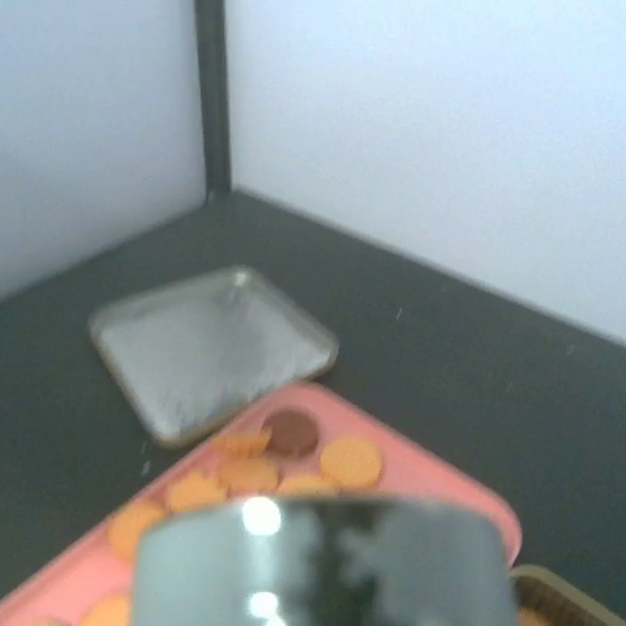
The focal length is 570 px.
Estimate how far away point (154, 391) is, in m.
0.483
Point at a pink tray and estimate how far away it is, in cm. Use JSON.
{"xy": [86, 574], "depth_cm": 35.6}
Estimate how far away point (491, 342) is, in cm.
56.1
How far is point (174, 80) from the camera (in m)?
0.729
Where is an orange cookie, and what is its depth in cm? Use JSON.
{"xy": [351, 463], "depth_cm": 42.1}
